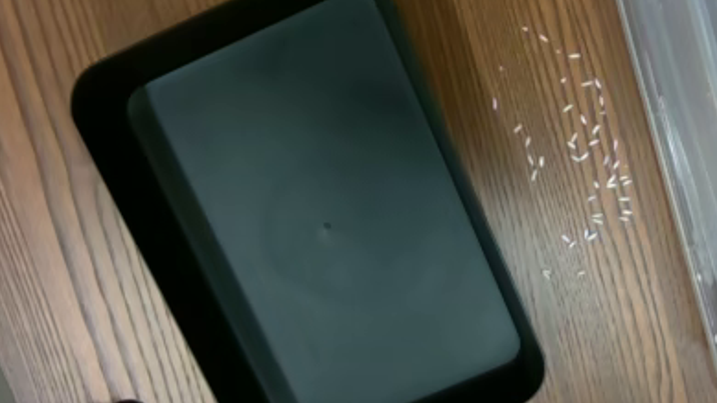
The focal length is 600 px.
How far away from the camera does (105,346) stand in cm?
41.4

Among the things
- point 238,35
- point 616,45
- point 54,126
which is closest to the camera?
point 616,45

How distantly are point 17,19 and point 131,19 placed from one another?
71 millimetres

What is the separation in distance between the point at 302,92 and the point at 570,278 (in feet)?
0.659

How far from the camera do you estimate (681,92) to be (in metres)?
0.333

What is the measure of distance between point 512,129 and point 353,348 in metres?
0.171

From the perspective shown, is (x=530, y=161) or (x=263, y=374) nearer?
(x=530, y=161)

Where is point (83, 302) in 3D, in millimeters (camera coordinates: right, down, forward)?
(-176, 66, 413)

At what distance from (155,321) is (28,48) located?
0.605 ft

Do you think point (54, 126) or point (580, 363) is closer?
point (580, 363)

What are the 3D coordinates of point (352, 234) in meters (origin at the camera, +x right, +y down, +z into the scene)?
(-0.003, 0.021, 0.377)

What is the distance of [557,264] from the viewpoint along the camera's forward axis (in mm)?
360

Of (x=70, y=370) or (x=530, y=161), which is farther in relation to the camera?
(x=70, y=370)

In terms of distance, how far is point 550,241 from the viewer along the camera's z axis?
0.359m

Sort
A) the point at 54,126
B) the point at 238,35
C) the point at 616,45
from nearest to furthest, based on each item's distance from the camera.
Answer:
the point at 616,45
the point at 238,35
the point at 54,126

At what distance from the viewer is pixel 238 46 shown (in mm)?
375

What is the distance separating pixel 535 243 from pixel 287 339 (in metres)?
0.170

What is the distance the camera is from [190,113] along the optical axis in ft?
1.262

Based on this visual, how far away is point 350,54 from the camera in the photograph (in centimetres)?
36.3

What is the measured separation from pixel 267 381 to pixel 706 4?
35.6cm

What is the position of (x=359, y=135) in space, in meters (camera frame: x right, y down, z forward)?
(0.002, -0.040, 0.369)

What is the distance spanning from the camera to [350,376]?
1.275 feet

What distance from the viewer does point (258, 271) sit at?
0.390 meters
